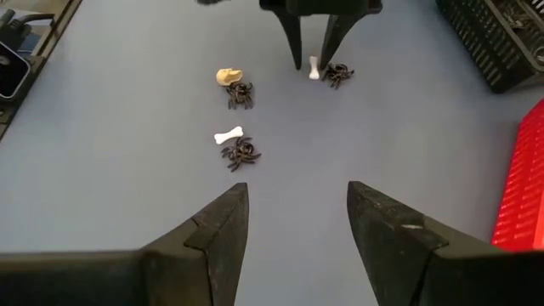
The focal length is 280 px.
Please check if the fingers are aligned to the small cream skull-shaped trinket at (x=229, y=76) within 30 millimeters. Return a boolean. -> false
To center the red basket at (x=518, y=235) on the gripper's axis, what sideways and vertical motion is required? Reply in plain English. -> The alignment correction needed for the red basket at (x=518, y=235) in the tool frame is 0.144 meters to the right and 0.053 meters down.
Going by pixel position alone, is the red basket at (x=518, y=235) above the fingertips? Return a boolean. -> False.
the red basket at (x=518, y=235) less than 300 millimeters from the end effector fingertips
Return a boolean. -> true
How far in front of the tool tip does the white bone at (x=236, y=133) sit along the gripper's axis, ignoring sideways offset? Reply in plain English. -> Along where the gripper points, the separation between its tips and the white bone at (x=236, y=133) is 0.138 meters.
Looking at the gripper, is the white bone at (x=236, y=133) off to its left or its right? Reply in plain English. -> With respect to the fingers, the white bone at (x=236, y=133) is located on the left.
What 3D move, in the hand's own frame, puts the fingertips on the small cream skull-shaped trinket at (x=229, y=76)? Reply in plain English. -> The TCP reaches the small cream skull-shaped trinket at (x=229, y=76) after a tool-frame translation of 0.050 meters to the left, 0.031 meters up and 0.172 meters forward.
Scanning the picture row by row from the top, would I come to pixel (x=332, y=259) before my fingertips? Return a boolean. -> False.
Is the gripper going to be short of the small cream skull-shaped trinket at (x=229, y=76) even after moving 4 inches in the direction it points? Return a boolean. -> true
